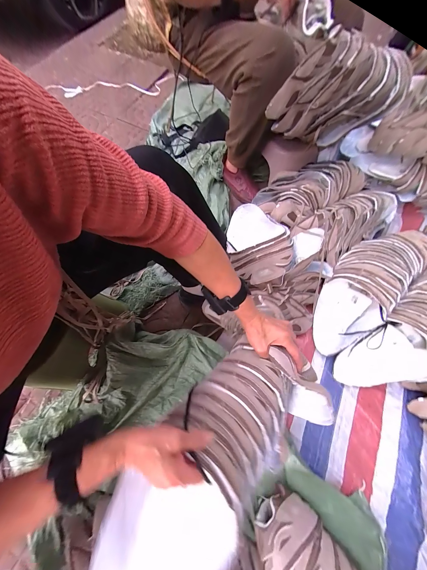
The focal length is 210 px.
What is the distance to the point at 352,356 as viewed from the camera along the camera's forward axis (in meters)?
0.596

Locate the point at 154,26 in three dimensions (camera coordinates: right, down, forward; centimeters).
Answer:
(-27.3, -119.6, 97.9)

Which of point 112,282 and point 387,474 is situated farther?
point 387,474

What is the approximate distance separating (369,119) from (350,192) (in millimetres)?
223

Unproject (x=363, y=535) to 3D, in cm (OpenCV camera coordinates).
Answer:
(33.8, 56.7, 47.7)

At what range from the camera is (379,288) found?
53.3 cm

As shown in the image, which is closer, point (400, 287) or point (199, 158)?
point (400, 287)

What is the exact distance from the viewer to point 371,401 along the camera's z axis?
1.973 ft

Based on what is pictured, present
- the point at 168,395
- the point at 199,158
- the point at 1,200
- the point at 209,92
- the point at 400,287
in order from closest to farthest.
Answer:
the point at 1,200, the point at 400,287, the point at 168,395, the point at 199,158, the point at 209,92

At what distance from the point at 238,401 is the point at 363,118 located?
0.789 m

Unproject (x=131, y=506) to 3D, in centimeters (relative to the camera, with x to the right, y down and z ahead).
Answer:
(-12.7, 34.2, 32.6)

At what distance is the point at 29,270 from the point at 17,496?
248 mm

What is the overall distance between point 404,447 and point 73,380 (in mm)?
863

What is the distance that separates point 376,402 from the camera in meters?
0.601

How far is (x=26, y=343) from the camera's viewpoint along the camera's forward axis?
0.233 m

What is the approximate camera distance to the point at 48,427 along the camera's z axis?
0.577 m

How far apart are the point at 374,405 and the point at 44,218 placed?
83.5cm

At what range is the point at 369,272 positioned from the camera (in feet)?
1.816

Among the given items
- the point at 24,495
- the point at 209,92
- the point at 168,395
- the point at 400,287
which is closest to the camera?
the point at 24,495

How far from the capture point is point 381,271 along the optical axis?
543 mm

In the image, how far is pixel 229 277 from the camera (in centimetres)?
35.8

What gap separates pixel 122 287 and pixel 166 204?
0.539 m

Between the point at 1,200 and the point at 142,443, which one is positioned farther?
the point at 142,443
